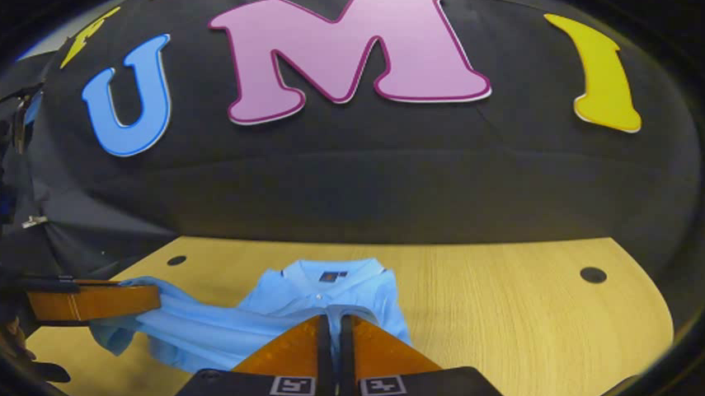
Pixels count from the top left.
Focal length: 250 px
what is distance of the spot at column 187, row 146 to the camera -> 40.3 centimeters
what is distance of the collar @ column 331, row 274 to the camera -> 41.1 centimeters
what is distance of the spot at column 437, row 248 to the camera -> 47.2 centimeters
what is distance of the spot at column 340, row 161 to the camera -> 39.5 centimeters
